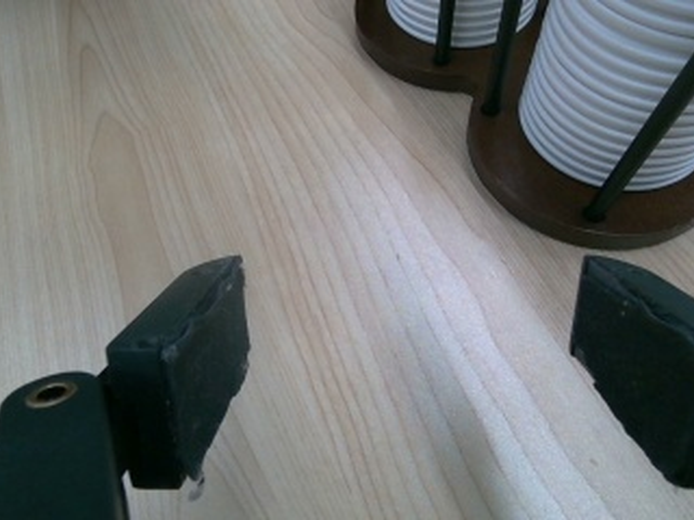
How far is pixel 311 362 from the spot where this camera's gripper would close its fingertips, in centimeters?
7.0

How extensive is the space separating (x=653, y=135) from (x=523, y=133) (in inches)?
2.70

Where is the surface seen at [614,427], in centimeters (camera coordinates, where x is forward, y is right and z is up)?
(14.7, 8.7, -5.5)

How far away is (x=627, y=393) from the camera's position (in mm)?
80

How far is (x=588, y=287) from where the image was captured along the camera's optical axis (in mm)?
90

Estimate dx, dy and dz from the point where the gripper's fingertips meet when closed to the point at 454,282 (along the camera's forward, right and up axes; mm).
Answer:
(66, 26, -2)

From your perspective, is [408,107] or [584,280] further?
[408,107]

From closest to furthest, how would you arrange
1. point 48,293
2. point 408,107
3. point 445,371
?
1. point 445,371
2. point 48,293
3. point 408,107

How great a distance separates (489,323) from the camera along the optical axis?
16.8 cm

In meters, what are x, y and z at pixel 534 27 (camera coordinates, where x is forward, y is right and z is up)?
(0.223, 0.091, 0.113)

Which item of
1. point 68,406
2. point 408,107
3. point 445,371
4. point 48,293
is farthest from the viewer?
point 408,107

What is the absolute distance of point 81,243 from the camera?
0.670ft

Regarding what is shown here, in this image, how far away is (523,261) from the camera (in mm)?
178

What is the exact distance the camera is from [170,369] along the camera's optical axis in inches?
2.53

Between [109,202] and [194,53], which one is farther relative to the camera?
[194,53]

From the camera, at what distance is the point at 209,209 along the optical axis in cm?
20.6

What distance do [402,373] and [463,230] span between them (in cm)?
6.3

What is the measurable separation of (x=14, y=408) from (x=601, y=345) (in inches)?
3.73

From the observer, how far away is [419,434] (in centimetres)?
15.3

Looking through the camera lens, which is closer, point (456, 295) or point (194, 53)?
point (456, 295)

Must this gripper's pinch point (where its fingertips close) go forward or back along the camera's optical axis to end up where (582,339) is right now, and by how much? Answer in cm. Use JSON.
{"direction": "back", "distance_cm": 1.8}

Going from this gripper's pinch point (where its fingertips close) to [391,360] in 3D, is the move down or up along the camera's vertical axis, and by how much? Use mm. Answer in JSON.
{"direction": "down", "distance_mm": 29}

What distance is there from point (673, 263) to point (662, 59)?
81 millimetres

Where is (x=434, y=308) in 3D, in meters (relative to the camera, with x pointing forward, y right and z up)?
(0.173, 0.033, -0.018)

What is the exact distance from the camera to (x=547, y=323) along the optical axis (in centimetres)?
16.6

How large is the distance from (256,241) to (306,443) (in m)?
0.082

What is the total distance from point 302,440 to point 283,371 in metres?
0.025
